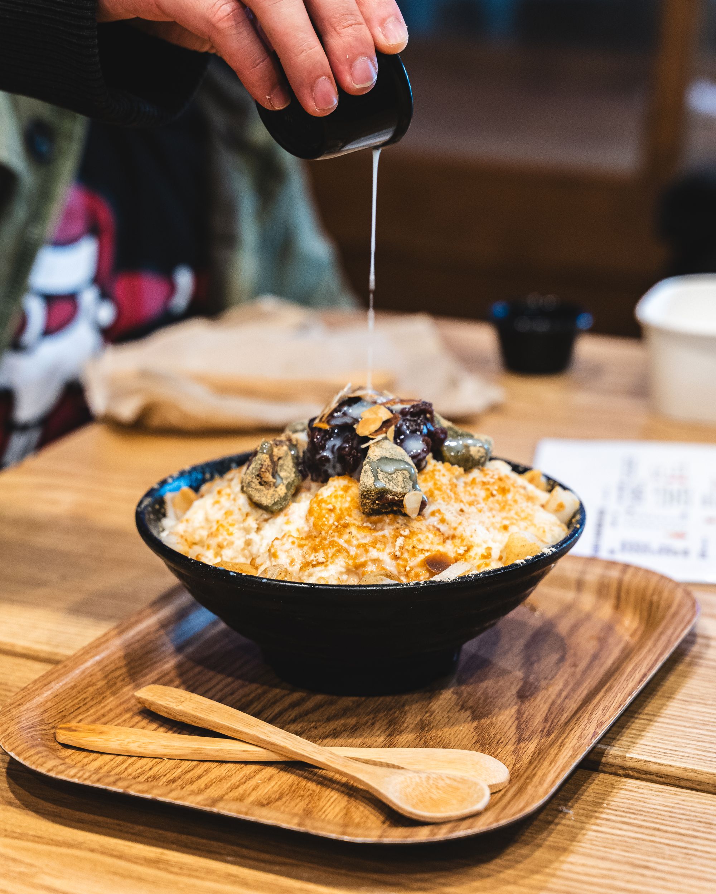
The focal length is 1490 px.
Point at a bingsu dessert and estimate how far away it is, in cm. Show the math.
Location: (369, 501)
Endpoints: (169, 508), (574, 497)
Size in pixels = √((574 − 169)² + (508 − 497)²) = 405 px
Real size ≈ 16.1 cm
Depth = focal length × real size ÷ size in pixels = 1490 × 16.1 ÷ 405 = 59.2 cm
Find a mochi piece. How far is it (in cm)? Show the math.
Location: (387, 478)
Endpoints: (380, 512), (392, 442)
Size in pixels = √((392 − 380)² + (512 − 442)²) = 71 px
Real size ≈ 2.7 cm
Depth = focal length × real size ÷ size in pixels = 1490 × 2.7 ÷ 71 = 56.7 cm
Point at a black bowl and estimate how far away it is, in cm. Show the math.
Location: (347, 614)
Endpoints: (143, 539), (516, 607)
Size in pixels = √((516 − 143)² + (607 − 539)²) = 379 px
Real size ≈ 14.3 cm
Depth = focal length × real size ÷ size in pixels = 1490 × 14.3 ÷ 379 = 56.2 cm
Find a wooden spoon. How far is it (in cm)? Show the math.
Location: (251, 752)
Endpoints: (54, 734), (506, 770)
Size in pixels = √((506 − 54)² + (770 − 734)²) = 453 px
Real size ≈ 16.8 cm
Depth = focal length × real size ÷ size in pixels = 1490 × 16.8 ÷ 453 = 55.3 cm
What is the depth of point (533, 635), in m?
0.655
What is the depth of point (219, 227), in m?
1.376
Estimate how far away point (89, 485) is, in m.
0.865
